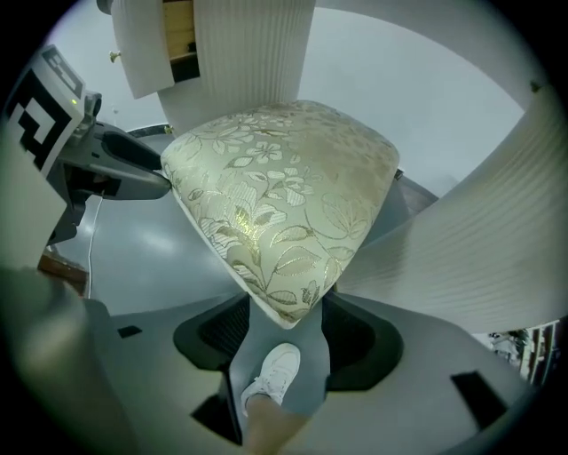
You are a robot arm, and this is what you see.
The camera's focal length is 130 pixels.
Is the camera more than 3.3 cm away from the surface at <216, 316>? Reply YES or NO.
YES
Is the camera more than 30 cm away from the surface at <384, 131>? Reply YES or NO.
YES
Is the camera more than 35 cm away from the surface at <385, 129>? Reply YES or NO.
YES
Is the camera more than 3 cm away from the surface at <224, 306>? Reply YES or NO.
YES
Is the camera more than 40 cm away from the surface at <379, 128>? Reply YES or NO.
YES
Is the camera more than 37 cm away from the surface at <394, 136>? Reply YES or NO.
YES
